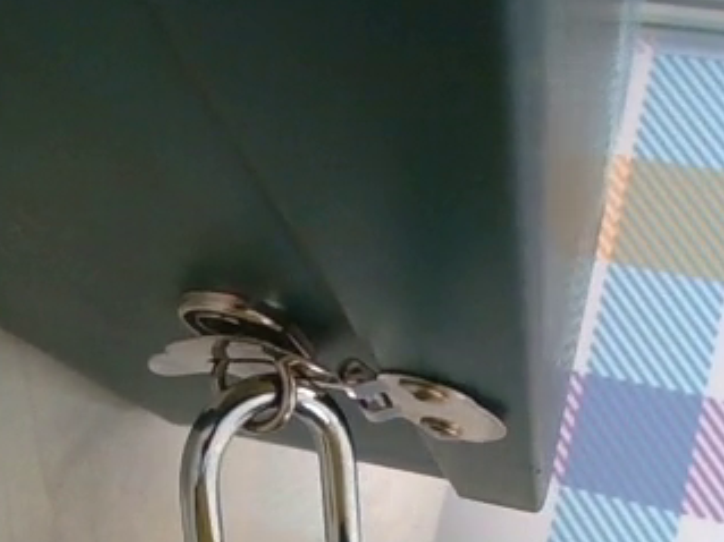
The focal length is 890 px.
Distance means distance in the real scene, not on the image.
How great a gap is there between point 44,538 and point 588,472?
56.7cm

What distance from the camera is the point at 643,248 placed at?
0.696 metres

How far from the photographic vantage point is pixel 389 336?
0.261 ft

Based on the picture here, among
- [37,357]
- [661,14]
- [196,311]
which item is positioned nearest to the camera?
[196,311]

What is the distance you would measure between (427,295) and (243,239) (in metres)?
0.015

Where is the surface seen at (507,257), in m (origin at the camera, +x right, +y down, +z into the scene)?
(0.010, -0.001, 0.060)

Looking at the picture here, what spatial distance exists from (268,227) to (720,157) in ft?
2.310

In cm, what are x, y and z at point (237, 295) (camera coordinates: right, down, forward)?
(-1.1, 0.2, 8.1)

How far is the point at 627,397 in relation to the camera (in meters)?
0.666

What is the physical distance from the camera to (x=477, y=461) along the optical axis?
0.123 meters

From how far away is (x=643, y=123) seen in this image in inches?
28.48

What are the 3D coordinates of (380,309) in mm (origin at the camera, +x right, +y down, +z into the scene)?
(1, 3, 74)

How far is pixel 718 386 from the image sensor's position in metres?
0.655

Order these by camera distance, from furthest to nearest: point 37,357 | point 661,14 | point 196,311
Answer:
point 661,14 > point 37,357 > point 196,311

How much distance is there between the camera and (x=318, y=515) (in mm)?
305

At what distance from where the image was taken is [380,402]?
3.85 inches

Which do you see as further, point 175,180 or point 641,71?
point 641,71

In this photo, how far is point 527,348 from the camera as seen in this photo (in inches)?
2.95

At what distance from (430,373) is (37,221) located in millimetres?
39

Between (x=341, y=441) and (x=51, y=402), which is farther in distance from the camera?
(x=51, y=402)

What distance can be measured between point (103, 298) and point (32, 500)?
0.212 feet

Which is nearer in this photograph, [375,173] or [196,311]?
[375,173]

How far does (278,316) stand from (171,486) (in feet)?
0.393
